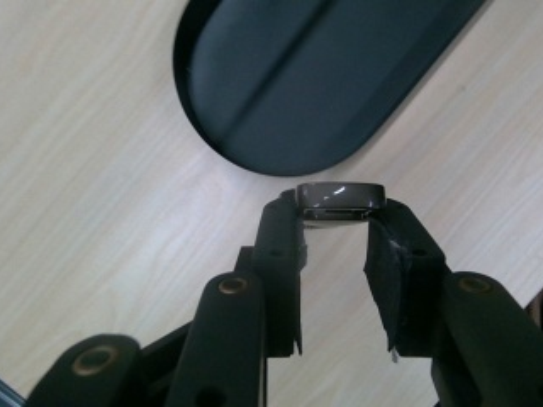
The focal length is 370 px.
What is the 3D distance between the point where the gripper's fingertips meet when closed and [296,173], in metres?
0.164

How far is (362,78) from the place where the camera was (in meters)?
0.268

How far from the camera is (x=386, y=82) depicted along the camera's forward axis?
26.7cm

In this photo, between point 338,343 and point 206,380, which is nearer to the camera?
point 206,380

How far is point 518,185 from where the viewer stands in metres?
0.265

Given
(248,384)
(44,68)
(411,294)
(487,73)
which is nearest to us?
(248,384)

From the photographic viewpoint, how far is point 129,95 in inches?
11.10

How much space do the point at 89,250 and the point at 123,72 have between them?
0.137 metres

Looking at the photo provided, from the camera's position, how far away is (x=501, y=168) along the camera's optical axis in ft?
0.870

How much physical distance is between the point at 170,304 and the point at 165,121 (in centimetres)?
14.0

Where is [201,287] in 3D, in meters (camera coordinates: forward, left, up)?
(0.289, 0.054, -0.065)

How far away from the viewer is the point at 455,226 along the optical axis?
271 mm

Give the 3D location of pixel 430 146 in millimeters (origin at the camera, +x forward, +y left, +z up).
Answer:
(268, -119, 43)

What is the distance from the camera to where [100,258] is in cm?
29.2

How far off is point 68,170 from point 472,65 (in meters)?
0.313

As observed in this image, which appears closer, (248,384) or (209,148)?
(248,384)

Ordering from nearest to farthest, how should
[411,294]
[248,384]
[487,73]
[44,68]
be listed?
[248,384] → [411,294] → [487,73] → [44,68]

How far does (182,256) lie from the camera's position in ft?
0.945

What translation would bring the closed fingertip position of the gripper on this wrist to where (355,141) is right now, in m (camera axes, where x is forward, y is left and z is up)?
(0.159, -0.045, 0.054)

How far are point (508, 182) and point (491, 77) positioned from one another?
80 millimetres

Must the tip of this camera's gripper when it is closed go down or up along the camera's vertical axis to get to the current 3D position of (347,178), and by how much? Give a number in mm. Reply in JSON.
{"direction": "up", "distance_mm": 26}

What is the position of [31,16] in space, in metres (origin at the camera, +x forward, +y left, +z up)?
(0.284, 0.176, 0.138)

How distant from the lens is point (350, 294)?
281 millimetres

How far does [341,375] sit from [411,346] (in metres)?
0.233

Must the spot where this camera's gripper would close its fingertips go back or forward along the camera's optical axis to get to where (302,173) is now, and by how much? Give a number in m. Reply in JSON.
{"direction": "forward", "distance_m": 0.161}

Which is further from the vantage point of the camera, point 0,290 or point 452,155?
point 0,290

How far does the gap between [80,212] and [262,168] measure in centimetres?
14.3
